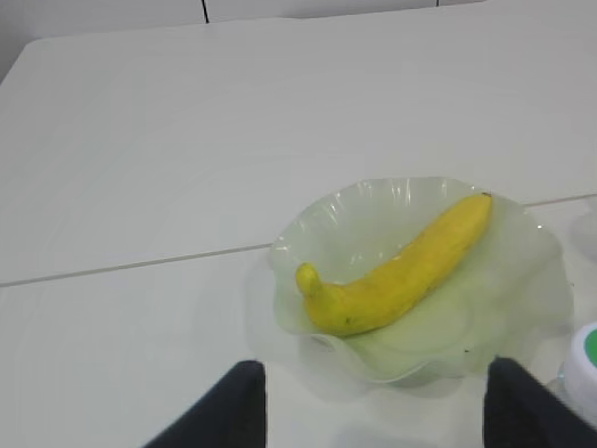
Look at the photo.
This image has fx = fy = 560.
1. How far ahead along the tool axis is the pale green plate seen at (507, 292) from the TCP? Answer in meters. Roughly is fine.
0.30 m.
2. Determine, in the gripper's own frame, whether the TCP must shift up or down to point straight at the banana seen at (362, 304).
Down.
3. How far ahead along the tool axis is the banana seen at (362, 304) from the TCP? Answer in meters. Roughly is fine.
0.25 m.
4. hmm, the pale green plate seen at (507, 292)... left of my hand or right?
Right.
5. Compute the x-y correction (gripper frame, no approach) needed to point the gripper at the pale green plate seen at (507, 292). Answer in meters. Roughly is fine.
0.11 m to the right; 0.11 m down.
